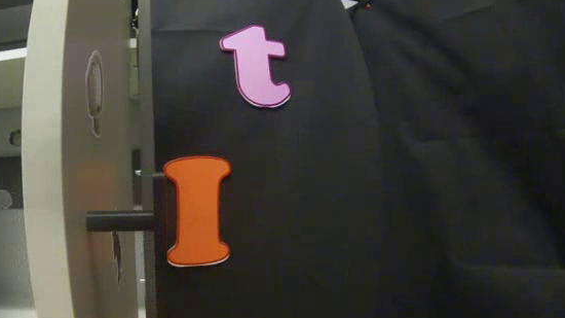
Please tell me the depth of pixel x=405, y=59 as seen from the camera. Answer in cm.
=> 30.9 cm
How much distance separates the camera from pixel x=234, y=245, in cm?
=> 27.0 cm
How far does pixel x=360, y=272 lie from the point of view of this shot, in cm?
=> 30.8 cm
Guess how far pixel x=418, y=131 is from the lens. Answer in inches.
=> 11.9 in
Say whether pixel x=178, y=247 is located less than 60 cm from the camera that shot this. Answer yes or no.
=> yes
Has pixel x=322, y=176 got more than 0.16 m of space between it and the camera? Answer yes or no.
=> yes
